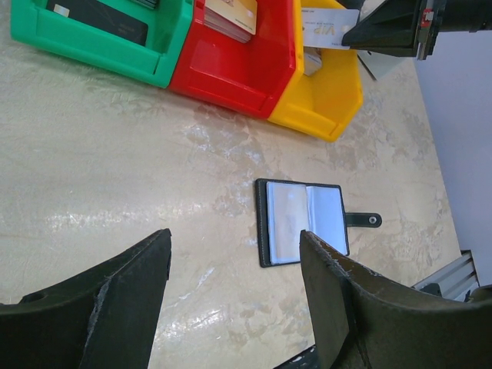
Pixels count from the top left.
Q1. To push the dark card located at (93,13) off the farther of the photo's left and right edges, which side of it do I poke, right or left?
[a] left
[b] right
A1. [a] left

Q2. A person stands in front of the camera, facing it. Which of their hands, right or left, is nearer to the dark card located at (93,13)?
[a] right
[b] left
A2. [a] right

